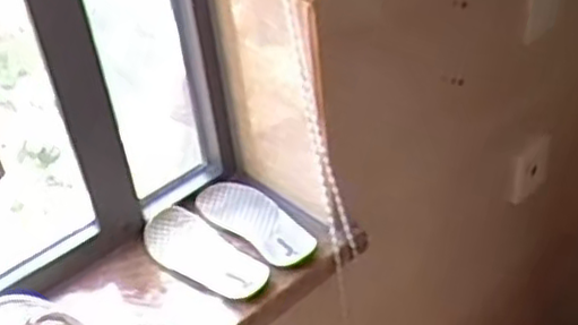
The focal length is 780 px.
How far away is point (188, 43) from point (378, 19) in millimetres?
335

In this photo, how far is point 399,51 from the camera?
3.841ft

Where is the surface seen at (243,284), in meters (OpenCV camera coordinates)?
(-0.047, 0.127, 0.808)

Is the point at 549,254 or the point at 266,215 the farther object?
the point at 549,254

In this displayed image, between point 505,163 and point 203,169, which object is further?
point 505,163

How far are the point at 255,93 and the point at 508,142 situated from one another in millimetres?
594

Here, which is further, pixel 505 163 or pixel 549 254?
pixel 549 254

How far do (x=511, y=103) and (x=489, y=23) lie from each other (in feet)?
0.762

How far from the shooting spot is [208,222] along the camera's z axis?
35.62 inches

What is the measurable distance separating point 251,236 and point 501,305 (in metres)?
0.911

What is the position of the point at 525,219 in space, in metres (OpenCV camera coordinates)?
(0.464, 0.111, 1.524)

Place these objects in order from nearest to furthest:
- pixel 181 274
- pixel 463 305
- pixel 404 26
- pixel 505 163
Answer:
1. pixel 181 274
2. pixel 404 26
3. pixel 505 163
4. pixel 463 305

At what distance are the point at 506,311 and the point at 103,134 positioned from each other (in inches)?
42.74

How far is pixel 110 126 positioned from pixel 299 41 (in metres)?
0.224

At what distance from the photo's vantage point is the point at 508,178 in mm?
1407

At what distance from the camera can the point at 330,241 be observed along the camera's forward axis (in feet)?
2.817

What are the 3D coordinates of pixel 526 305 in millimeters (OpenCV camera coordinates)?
(509, 305, 1660)

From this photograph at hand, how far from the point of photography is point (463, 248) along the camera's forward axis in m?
1.511

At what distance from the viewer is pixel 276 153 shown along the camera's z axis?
893mm

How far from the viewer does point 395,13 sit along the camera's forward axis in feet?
3.560

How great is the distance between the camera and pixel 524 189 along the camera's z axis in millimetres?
1157

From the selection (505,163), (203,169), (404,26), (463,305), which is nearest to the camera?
(203,169)

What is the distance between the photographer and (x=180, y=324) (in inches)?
31.75
